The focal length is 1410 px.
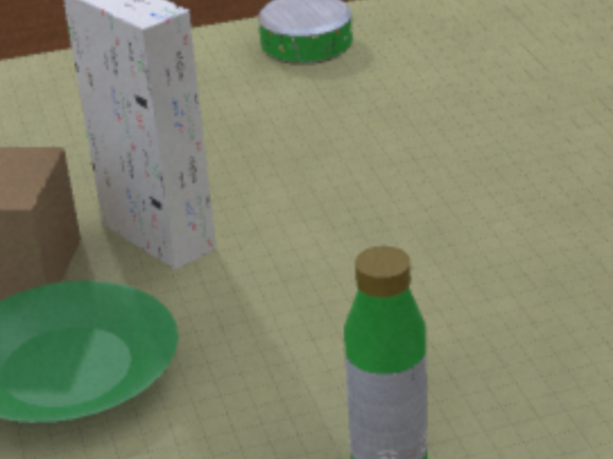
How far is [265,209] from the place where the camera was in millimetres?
1085

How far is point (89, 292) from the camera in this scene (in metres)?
0.97

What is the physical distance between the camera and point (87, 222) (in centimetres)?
108.3

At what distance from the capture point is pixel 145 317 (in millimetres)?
951

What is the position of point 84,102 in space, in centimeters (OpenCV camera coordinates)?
(-15.8, -8.9, 101.9)

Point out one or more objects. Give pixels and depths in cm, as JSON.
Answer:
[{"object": "plate", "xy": [62, 351], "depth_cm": 94.1}, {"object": "box", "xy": [143, 118], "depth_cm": 96.5}]

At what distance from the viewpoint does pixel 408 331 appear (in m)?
0.76

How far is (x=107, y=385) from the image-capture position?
2.979ft

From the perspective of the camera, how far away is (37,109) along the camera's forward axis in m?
1.24

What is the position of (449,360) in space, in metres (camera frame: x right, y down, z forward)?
(0.093, 0.086, 0.915)

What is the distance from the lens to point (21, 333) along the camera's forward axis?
3.134ft
